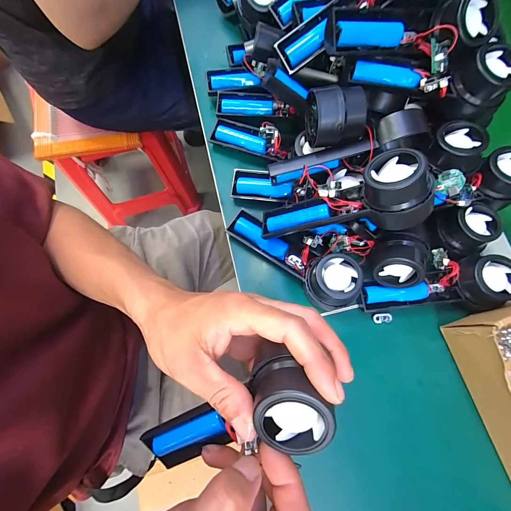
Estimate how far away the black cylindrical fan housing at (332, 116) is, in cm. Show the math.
Endpoints: (304, 116), (367, 116)
True span ≈ 6.3 cm
Apparent span = 367 - 304 = 63 px
Focal length ≈ 270 px
Depth = focal length * true span / apparent span = 270 * 6.3 / 63 = 27.0 cm
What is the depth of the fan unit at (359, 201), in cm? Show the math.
Endpoints: (264, 213), (433, 204)
True span ≈ 16.7 cm
Apparent span = sqrt((433 - 264)^2 + (213 - 204)^2) = 169 px
Depth = focal length * true span / apparent span = 270 * 16.7 / 169 = 26.7 cm
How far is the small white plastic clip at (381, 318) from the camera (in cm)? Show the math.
Endpoints: (372, 319), (392, 318)
True span ≈ 2.3 cm
Apparent span = sqrt((392 - 372)^2 + (319 - 318)^2) = 20 px
Depth = focal length * true span / apparent span = 270 * 2.3 / 20 = 31.1 cm
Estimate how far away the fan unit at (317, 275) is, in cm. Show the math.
Endpoints: (227, 231), (361, 289)
True span ≈ 16.3 cm
Apparent span = sqrt((361 - 227)^2 + (289 - 231)^2) = 146 px
Depth = focal length * true span / apparent span = 270 * 16.3 / 146 = 30.1 cm
